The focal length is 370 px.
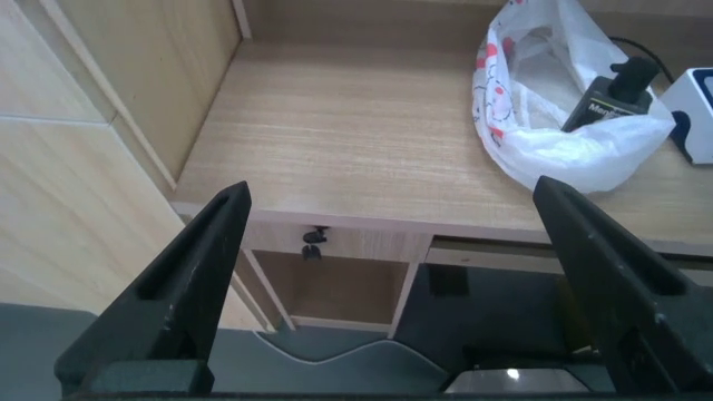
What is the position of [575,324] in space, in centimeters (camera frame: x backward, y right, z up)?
(-99.0, 59.2, -31.6)

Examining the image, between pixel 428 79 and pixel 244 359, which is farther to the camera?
pixel 244 359

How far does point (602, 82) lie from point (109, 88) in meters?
0.495

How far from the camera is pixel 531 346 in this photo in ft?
3.301

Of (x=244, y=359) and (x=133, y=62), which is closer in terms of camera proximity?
(x=133, y=62)

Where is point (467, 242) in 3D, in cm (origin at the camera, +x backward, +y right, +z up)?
(-49.6, 14.9, -4.7)

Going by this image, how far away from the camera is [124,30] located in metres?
0.332

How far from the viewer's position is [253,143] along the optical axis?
46.8 cm

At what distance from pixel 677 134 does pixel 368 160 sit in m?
0.408

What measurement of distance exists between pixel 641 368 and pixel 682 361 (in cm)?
1.2

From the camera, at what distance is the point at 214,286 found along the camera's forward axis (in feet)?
0.323

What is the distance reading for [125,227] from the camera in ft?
1.666

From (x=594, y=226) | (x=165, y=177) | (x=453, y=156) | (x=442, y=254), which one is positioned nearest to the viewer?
(x=594, y=226)

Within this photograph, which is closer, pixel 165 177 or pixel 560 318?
pixel 165 177

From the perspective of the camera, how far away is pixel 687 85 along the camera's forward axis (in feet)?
1.518

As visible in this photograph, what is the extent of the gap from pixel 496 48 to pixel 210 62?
38.6cm

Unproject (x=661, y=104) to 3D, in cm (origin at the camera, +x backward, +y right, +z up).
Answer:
(-40.6, 33.9, 11.6)

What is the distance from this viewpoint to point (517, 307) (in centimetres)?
106.4

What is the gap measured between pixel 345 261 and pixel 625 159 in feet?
2.347

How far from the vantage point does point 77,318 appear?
1.078m

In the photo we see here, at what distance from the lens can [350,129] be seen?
486 millimetres

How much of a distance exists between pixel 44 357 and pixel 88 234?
768mm

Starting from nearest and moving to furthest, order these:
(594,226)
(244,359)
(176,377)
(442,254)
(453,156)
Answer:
(176,377)
(594,226)
(453,156)
(442,254)
(244,359)
